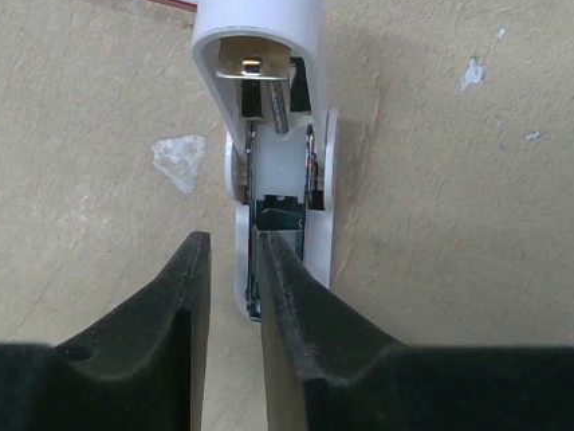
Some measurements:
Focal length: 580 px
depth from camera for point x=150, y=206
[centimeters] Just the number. 17.6
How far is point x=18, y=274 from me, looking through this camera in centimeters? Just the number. 18.7
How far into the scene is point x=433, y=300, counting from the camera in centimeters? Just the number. 17.2
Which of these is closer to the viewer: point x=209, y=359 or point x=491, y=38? point x=491, y=38
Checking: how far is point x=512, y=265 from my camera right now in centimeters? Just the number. 16.8
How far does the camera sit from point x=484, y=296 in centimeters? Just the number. 17.0
